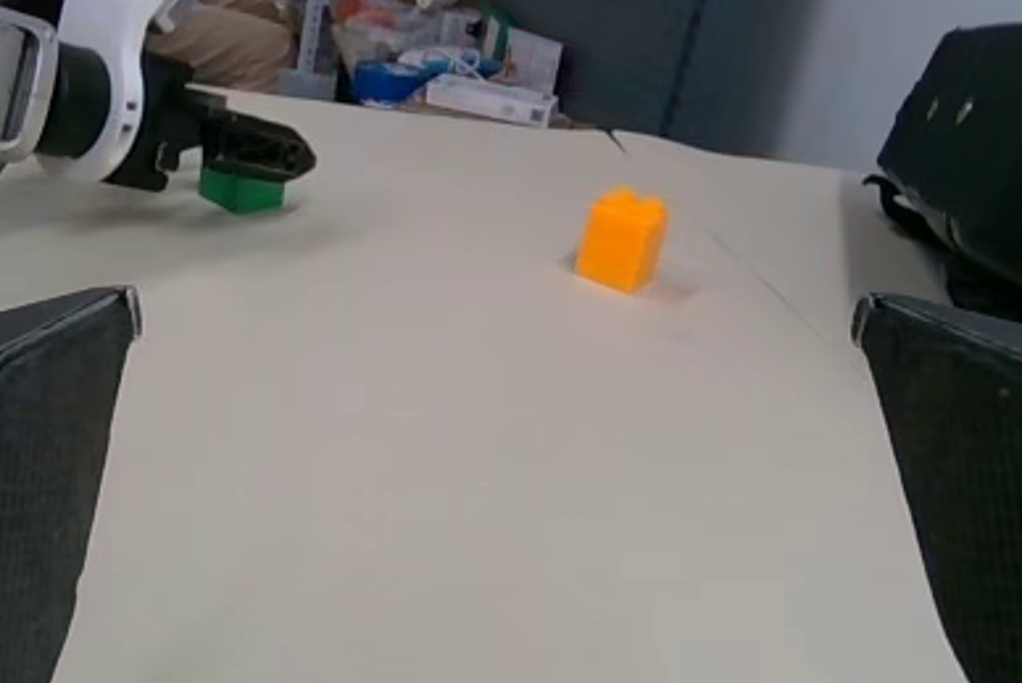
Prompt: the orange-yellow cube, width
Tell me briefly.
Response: It measures about 0.041 m.

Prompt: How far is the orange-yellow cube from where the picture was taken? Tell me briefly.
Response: About 0.524 m.

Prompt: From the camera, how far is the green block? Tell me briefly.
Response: Roughly 0.520 m from the viewpoint.

